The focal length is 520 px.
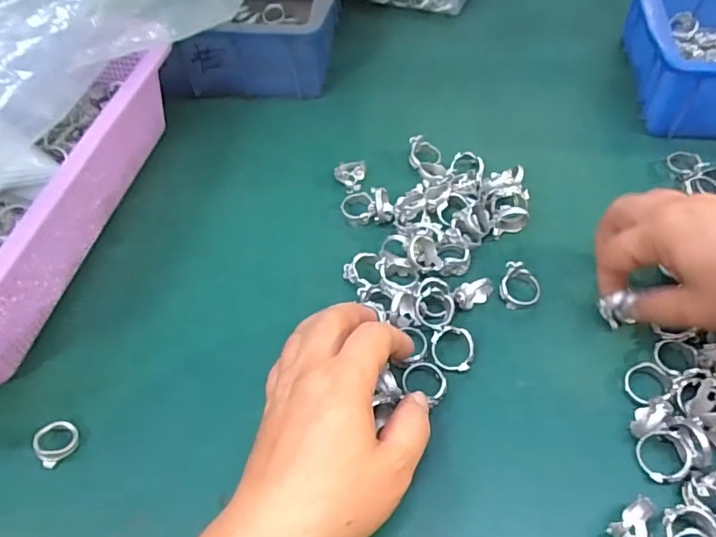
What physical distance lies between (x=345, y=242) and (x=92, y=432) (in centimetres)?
19.3

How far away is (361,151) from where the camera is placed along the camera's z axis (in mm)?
423

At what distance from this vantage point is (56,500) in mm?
290

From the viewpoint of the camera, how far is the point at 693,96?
1.207 feet

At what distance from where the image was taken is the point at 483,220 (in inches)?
14.35

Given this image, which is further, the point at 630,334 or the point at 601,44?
the point at 601,44

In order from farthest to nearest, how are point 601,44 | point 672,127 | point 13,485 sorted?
point 601,44, point 672,127, point 13,485

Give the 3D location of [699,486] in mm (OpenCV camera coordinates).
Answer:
(173, 110, 247)

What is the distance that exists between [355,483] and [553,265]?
0.21 m

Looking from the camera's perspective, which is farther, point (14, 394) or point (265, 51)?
point (265, 51)

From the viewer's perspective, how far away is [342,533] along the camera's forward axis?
0.692 feet

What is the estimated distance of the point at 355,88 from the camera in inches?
18.87

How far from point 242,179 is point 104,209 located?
9.8 cm

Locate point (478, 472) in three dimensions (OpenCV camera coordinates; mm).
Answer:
(65, 110, 274)

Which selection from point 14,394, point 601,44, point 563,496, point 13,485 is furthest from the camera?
point 601,44

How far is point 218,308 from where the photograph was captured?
34.7 centimetres

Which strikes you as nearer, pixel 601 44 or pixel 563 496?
pixel 563 496

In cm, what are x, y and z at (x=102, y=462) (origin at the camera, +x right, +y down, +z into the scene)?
(-14.1, 10.8, 30.1)

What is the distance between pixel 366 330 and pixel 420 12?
40.9 cm

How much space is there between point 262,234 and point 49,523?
0.21 meters

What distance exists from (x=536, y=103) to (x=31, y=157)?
385 millimetres

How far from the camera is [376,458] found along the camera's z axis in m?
0.22

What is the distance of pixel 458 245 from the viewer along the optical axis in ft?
1.15
